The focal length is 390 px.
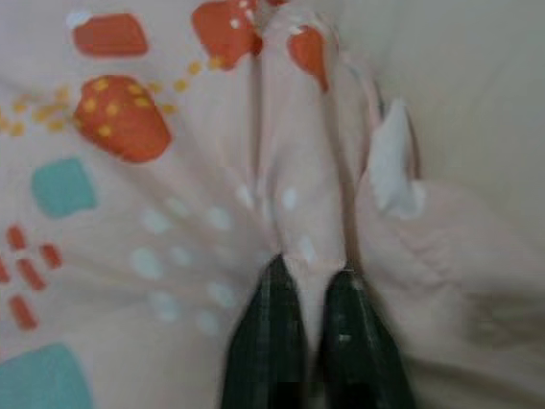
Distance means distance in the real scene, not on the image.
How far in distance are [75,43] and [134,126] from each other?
0.133 feet

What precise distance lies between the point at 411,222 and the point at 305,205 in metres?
0.026

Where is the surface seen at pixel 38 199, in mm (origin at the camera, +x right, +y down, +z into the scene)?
(-64, -1, 107)

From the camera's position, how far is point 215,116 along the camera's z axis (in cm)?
11.6

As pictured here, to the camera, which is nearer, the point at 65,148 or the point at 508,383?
the point at 508,383

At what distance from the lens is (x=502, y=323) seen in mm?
79

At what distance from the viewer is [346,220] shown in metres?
0.100

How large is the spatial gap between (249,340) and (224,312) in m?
0.023

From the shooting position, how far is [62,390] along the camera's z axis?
8.2 centimetres

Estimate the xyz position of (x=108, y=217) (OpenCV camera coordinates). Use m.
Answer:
(-0.043, 0.003, 0.102)

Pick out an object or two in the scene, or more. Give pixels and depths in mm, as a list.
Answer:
- pillow (297,176): 100 mm

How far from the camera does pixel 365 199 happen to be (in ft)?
0.327

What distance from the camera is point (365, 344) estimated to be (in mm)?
71

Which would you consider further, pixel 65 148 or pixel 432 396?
pixel 65 148

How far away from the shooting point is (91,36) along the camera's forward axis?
0.126 meters

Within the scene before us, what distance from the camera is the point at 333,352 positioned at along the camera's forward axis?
0.072 meters
